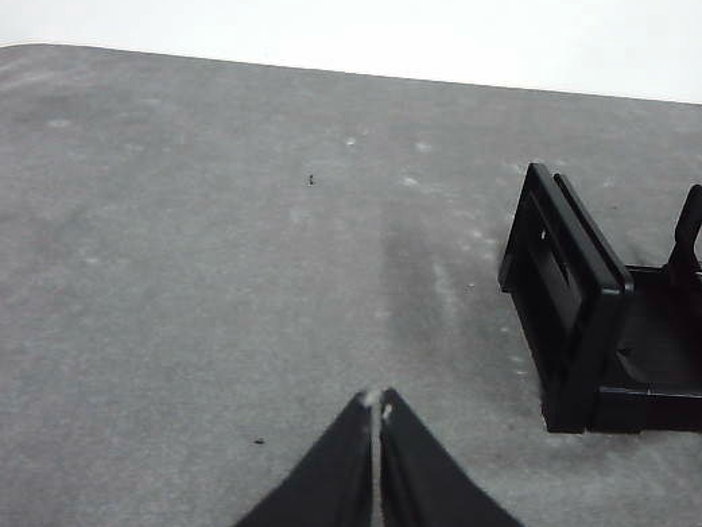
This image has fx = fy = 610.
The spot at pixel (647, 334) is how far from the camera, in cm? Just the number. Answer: 32.5
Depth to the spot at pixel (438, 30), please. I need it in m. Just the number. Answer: 0.664
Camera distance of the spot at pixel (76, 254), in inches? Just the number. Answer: 14.2
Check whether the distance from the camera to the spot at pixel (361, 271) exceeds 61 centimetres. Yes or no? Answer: No.
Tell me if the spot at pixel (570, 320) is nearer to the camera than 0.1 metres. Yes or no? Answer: No.
